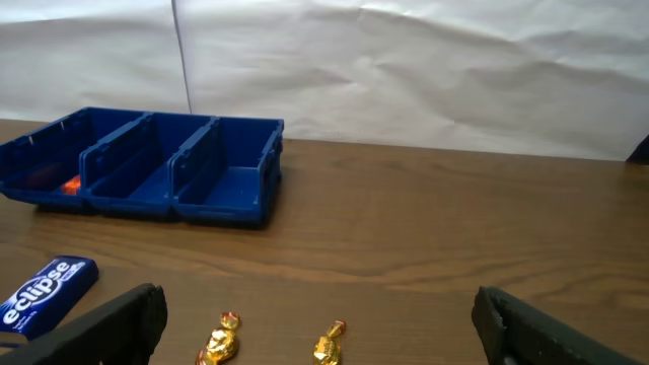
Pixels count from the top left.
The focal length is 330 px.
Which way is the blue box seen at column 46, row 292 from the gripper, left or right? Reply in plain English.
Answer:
left
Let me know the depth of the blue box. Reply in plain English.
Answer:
Roughly 264mm from the viewpoint.
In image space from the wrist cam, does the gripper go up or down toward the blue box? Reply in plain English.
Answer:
It has to go down to point at the blue box.
